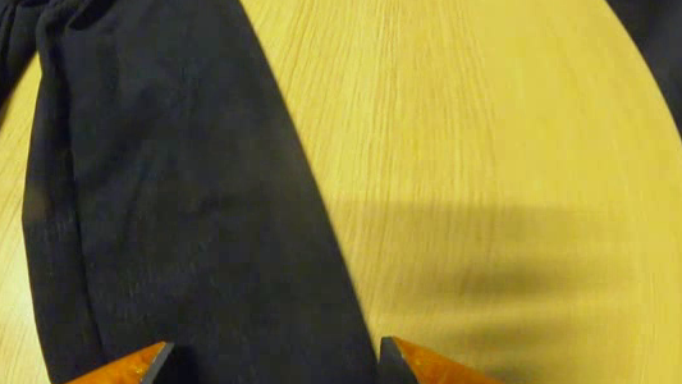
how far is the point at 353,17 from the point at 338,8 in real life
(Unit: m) ~0.013 metres
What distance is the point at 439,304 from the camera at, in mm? ~168 millimetres
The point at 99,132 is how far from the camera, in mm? ~177 millimetres
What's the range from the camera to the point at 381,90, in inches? ~8.5 inches
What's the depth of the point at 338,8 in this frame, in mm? ~248 millimetres
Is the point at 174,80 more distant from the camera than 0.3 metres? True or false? false
